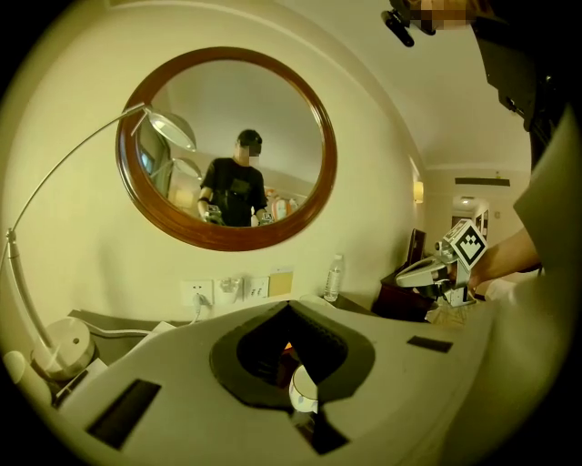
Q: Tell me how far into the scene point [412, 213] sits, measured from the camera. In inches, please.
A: Approx. 61.6 in.
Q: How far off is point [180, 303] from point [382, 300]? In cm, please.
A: Approx. 144.9 cm.
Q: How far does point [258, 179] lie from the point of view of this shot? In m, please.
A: Approx. 0.419 m.
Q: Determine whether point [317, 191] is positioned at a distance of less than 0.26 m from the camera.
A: No.
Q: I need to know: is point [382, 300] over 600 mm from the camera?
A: Yes.
